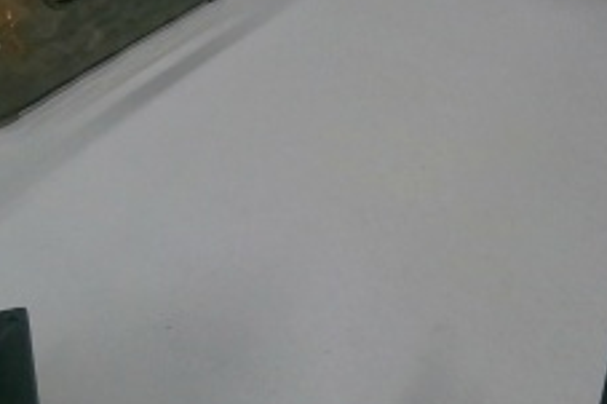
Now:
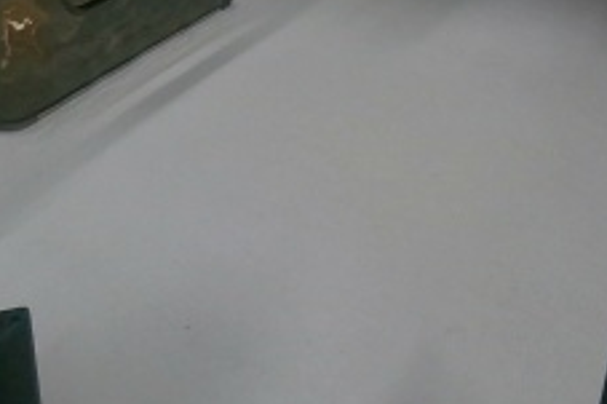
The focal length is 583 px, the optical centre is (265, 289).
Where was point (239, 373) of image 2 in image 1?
[222, 374]
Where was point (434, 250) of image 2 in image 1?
[425, 245]
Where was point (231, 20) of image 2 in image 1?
[218, 13]
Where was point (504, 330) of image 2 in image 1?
[496, 326]
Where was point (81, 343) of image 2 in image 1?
[61, 345]
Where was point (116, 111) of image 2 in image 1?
[100, 107]
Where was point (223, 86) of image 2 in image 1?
[210, 81]
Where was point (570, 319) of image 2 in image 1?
[565, 314]
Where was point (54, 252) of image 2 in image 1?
[35, 252]
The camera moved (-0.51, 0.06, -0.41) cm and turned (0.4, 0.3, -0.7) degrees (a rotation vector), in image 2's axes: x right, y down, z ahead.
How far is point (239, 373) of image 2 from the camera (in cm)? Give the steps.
In image 1: (222, 374)
Lens distortion: small
Corrected for the turn = (222, 374) rotated by (-0.4, -0.3, 0.7) degrees = (218, 378)
Shift in x = 218 - 239 = -21 px
Pixels from centre = 218 - 265 = -47 px
Depth = (focal length * move right - pixels from centre * move ahead) / shift = (583 * (-0.51) - (-47) * (-0.41)) / (-21) = (-297.33 - 19.27) / (-21) = -316.6 / (-21) = 15.1 cm
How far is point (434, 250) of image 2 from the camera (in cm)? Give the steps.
In image 1: (425, 245)
Lens distortion: small
Corrected for the turn = (425, 245) rotated by (-0.4, -0.3, 0.7) degrees = (422, 251)
Shift in x = 422 - 434 = -12 px
Pixels from centre = 422 - 265 = 157 px
Depth = (focal length * move right - pixels from centre * move ahead) / shift = (583 * (-0.51) - 157 * (-0.41)) / (-12) = (-297.33 - (-64.37)) / (-12) = -232.96 / (-12) = 19.4 cm
